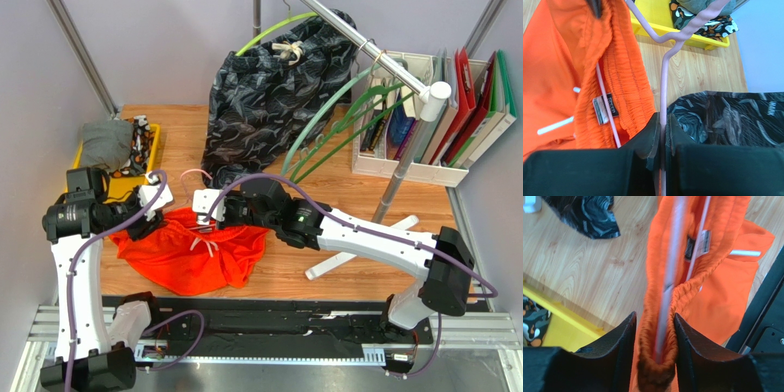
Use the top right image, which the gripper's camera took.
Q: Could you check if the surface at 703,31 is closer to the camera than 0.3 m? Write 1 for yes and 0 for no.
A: 0
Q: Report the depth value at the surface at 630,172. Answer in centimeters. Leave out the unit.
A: 3.8
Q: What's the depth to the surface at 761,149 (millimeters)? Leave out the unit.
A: 33
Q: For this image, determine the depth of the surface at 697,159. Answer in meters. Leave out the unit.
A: 0.033
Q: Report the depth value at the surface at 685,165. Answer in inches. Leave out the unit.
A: 1.3
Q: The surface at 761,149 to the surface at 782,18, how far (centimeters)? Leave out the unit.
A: 71.7
